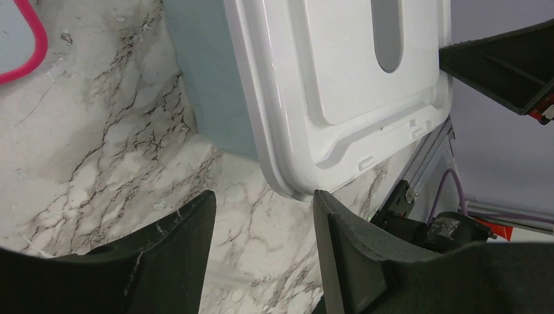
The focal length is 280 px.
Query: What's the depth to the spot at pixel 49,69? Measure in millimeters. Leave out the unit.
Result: 196
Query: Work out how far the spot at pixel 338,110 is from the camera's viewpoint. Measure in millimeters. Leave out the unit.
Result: 159
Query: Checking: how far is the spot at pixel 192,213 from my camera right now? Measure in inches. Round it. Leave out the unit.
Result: 4
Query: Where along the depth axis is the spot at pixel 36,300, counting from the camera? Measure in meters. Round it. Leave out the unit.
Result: 0.04
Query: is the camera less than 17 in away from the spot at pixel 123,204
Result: Yep.
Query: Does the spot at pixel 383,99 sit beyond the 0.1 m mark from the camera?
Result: Yep.
